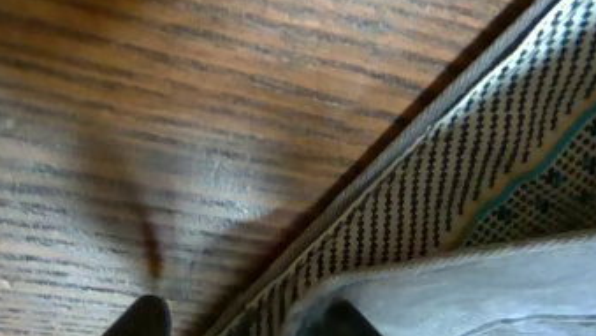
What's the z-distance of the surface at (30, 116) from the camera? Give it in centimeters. Roughly 8 centimeters
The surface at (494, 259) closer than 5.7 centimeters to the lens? No
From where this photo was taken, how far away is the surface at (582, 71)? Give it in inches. Roughly 3 inches
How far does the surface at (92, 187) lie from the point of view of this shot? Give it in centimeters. Roughly 9 centimeters
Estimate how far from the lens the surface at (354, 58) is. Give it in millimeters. Roughly 83 millimeters
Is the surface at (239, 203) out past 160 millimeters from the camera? No
